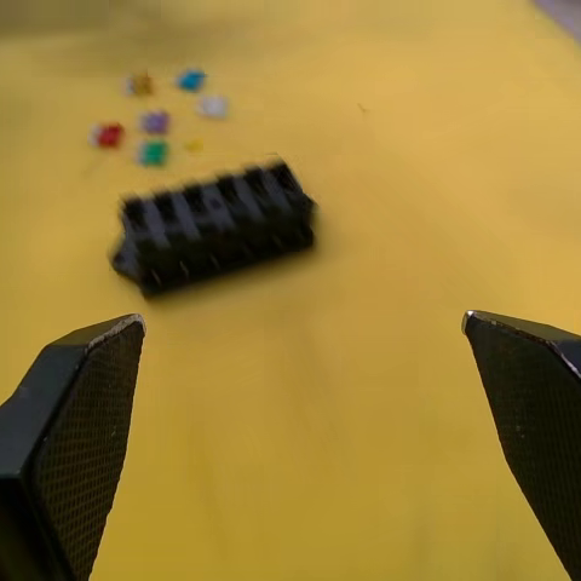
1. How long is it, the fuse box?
10.1 cm
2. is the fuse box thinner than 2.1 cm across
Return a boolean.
false
